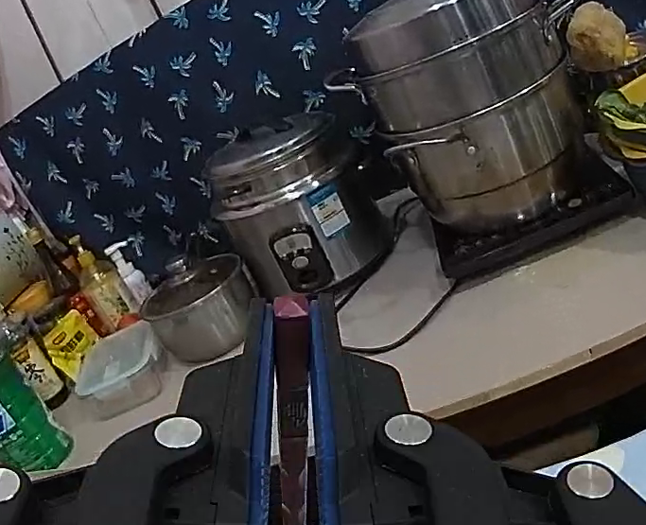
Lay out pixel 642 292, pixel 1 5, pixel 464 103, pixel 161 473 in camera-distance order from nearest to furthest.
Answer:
pixel 161 473 < pixel 642 292 < pixel 464 103 < pixel 1 5

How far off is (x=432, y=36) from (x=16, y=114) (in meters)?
1.023

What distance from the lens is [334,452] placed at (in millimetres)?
76

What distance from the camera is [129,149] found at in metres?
1.147

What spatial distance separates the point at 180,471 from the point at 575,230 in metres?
0.758

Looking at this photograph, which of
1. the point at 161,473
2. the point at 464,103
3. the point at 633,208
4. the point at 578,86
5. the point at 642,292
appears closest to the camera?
the point at 161,473

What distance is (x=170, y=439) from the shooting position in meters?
0.075

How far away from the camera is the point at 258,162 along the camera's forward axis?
84.4 cm

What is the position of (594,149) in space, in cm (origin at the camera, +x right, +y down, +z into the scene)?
(41.1, -15.7, 80.6)

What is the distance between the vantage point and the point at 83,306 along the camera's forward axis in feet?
3.496

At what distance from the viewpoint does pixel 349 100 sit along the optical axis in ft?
3.483

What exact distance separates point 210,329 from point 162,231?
1.442ft

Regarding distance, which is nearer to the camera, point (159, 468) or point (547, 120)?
point (159, 468)

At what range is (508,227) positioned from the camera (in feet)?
2.485

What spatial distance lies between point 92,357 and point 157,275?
15.16 inches

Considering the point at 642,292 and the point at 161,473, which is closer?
the point at 161,473

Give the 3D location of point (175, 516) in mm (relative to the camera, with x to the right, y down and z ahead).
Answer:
(-18, 33, 68)

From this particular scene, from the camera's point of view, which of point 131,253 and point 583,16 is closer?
point 583,16

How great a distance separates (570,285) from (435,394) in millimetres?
213

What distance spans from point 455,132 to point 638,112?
242mm

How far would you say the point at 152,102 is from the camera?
3.567 ft

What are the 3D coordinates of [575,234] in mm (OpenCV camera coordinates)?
(340, -29, 740)

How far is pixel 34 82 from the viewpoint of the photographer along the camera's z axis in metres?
1.185
